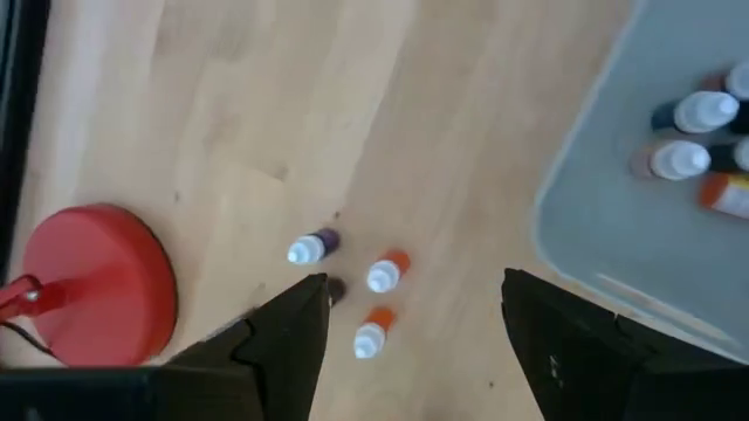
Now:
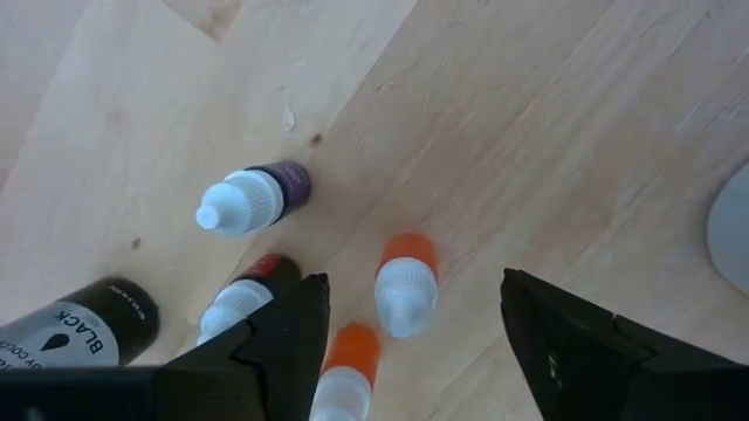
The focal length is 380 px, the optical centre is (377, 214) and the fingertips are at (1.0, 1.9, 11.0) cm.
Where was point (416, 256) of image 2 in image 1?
[389, 256]
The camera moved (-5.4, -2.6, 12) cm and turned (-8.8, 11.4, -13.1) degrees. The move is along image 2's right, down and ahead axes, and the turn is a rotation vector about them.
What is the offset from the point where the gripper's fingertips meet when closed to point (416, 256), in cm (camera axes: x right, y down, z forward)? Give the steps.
Match in image 1: (389, 256)
Lens distortion: small
With the camera's turn undone = (389, 256) rotated by (8.8, -11.4, 13.1) degrees = (310, 191)
Disparity in x = 310 - 416 = -106 px
Pixels from centre = 310 - 377 = -67 px
Depth = (focal length · move right - pixels from centre · move ahead) / disparity = (380 · (-5.4) - (-67) · 12) / (-106) = (-2052 - (-804)) / (-106) = -1248 / (-106) = 11.8 cm
Right of the camera = (x - centre x) · depth / focal length = (416 - 377) · 11.8 / 380 = 1.2 cm
Down from the camera = (y - centre y) · depth / focal length = (256 - 214) · 11.8 / 380 = 1.3 cm
Offset = (right, down, depth) - fingertips = (1.2, 1.3, 11.8) - (1.0, 1.9, 11.0) = (0.2, -0.6, 0.8) cm
If I closed now, would that point be between the fingertips? maybe
